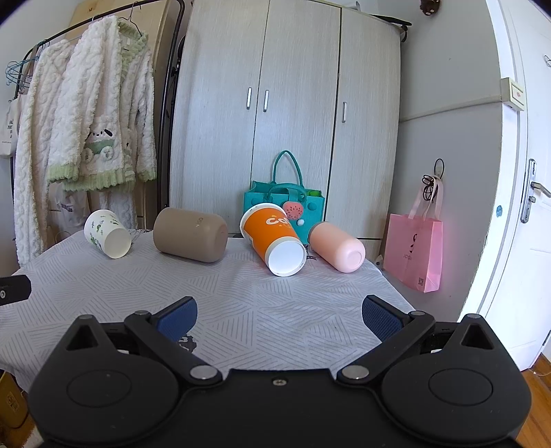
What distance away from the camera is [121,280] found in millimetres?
292

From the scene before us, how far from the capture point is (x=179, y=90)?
88.0 cm

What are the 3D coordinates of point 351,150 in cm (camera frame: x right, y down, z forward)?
(33.5, -41.4, 108.8)

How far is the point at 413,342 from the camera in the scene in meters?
0.065

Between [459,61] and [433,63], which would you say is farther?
[433,63]

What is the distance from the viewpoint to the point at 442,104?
0.773m

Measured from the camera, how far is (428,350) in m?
0.073

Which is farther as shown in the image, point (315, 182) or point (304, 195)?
point (315, 182)

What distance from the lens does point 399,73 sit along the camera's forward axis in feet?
3.259

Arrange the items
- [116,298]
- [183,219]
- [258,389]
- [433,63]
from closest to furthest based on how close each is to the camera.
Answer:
[258,389]
[116,298]
[183,219]
[433,63]

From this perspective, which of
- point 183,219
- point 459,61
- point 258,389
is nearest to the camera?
point 258,389

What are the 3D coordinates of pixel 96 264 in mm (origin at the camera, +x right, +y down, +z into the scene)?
(-277, 37, 318)

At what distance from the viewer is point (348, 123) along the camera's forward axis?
3.431ft

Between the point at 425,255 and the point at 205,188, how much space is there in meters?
0.906

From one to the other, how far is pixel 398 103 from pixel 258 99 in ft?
2.292

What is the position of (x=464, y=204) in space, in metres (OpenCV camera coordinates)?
(0.633, -0.122, 0.696)

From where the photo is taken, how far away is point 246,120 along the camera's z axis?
0.977 metres

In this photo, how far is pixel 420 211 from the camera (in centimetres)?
90.2

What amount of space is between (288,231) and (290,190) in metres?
0.563

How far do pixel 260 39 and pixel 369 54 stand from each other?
20.83 inches

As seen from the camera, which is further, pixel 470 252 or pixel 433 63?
pixel 433 63

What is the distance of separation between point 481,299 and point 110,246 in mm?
1019

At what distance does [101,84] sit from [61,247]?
1.886 ft
